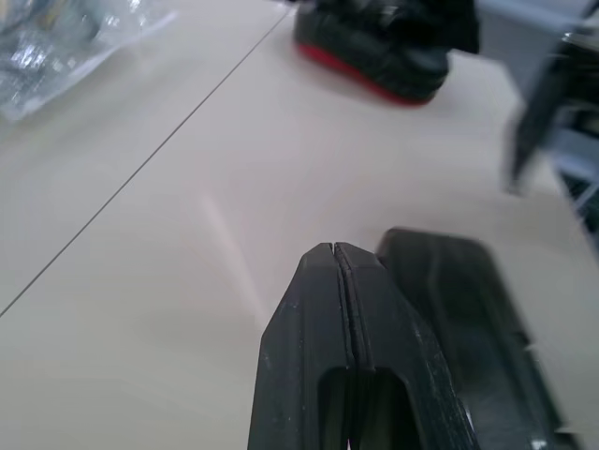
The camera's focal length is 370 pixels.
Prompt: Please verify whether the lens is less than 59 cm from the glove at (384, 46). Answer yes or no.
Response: yes

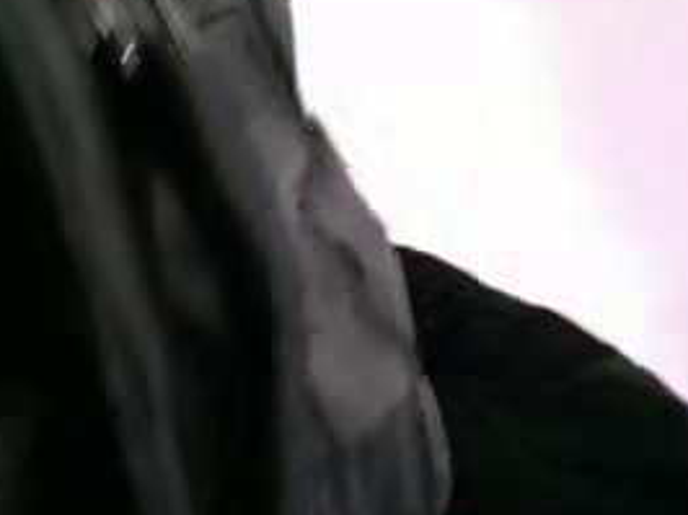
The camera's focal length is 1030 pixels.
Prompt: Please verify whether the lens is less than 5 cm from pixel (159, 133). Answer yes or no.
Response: no

